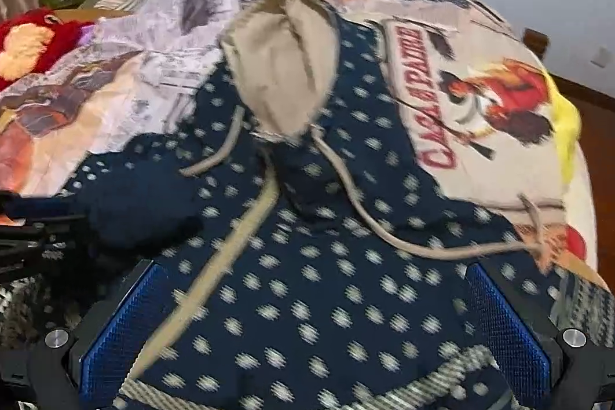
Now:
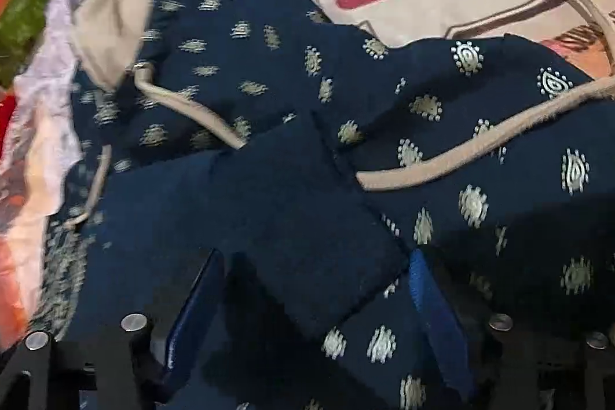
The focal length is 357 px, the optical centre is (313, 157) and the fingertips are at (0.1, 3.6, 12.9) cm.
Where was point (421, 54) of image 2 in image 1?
[459, 205]
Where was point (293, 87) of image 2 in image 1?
[389, 188]
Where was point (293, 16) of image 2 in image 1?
[405, 154]
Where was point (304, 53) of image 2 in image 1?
[406, 175]
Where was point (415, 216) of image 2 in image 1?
[427, 270]
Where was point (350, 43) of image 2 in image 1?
[427, 183]
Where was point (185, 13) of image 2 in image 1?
[344, 110]
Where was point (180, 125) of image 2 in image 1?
[329, 174]
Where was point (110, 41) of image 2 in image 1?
[267, 81]
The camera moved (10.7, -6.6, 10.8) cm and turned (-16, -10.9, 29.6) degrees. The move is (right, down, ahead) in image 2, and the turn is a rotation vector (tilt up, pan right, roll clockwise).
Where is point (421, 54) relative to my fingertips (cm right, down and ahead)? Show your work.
Same point in image 1: (459, 205)
Lens distortion: too large to triangulate
Depth by eye ≈ 11.4 cm
Right of the camera ≈ 3.7 cm
Down from the camera ≈ -3.5 cm
From the fingertips = (right, down, depth) − fingertips = (3.7, -3.5, 11.4) − (0.1, 3.6, 12.9) = (3.6, -7.1, -1.5) cm
Between the fingers? no
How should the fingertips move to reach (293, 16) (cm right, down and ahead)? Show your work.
Same point in image 1: (405, 154)
Lens distortion: small
With the camera's turn undone = (405, 154) rotated by (16, 10.9, -29.6) degrees = (445, -20)
Shift in x = 445 − 293 = 152 px
Pixels from centre = 445 − 313 = 132 px
Depth = (focal length × move right − pixels from centre × move ahead) ÷ shift = (357 × 10.7 − 132 × 10.8) ÷ 152 = (3819.9 − 1425.6) ÷ 152 = 2394.3 ÷ 152 = 15.8 cm
Right of the camera ≈ -0.9 cm
Down from the camera ≈ -6.6 cm
From the fingertips = (right, down, depth) − fingertips = (-0.9, -6.6, 15.8) − (0.1, 3.6, 12.9) = (-1.0, -10.2, 2.9) cm
Between the fingers? no
